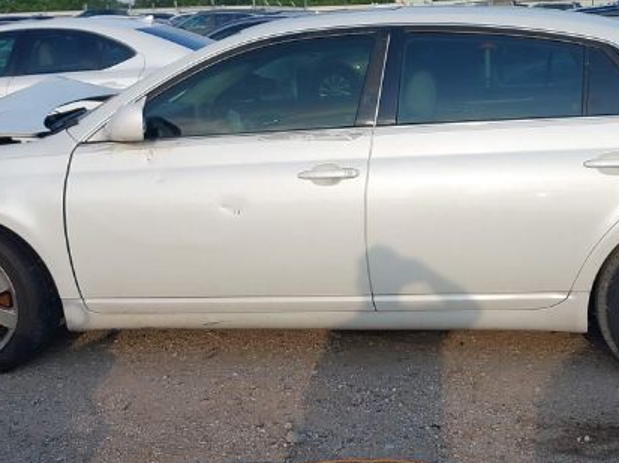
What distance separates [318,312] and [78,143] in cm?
135

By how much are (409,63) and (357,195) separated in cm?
67

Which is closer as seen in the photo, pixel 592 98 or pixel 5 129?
pixel 592 98

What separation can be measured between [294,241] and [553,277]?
113 cm

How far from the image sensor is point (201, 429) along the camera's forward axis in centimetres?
443

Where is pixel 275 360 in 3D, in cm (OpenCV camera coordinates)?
(-16, 62, 515)

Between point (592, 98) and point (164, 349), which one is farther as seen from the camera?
point (164, 349)

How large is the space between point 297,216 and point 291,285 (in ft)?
1.05

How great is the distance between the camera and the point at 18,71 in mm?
9107

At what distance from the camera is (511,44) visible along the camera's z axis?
4659 mm

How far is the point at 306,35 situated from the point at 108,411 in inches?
74.5

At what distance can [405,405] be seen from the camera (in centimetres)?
453

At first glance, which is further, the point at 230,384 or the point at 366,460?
the point at 230,384

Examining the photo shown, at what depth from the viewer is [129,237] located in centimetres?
476

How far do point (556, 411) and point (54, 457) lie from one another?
2.03 metres

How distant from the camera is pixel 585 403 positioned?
446 centimetres

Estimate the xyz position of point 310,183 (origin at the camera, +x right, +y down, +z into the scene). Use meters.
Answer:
(0.01, -0.21, 4.57)

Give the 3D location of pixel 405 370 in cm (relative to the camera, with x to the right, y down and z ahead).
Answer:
(44, 64, 491)

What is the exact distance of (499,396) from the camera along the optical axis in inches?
181

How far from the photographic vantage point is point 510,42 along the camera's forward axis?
4.66 m

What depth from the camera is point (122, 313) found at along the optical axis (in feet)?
16.1
